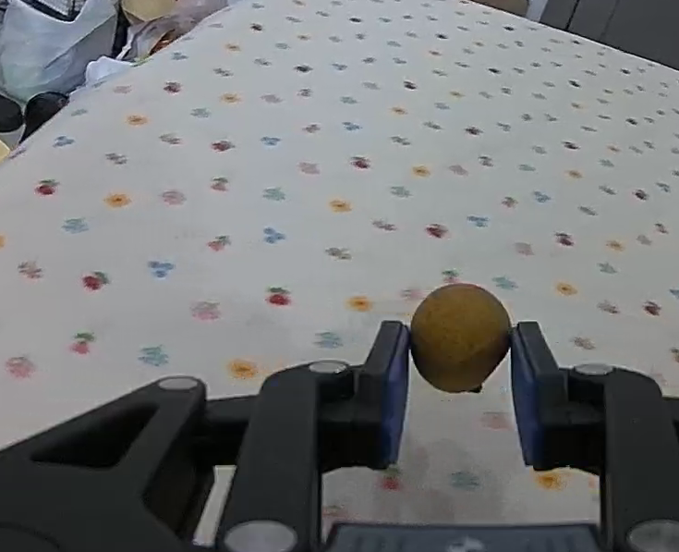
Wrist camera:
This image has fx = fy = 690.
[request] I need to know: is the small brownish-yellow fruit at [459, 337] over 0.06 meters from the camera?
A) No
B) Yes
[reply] B
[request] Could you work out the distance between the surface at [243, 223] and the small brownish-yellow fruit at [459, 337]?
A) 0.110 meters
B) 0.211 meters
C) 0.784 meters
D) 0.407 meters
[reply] A
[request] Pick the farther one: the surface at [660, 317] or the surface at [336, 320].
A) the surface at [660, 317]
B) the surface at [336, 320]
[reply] A
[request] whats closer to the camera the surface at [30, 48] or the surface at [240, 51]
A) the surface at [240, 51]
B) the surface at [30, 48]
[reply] A
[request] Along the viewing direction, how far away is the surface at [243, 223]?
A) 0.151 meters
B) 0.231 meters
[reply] B
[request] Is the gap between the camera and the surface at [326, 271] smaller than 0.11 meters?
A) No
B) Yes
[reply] A
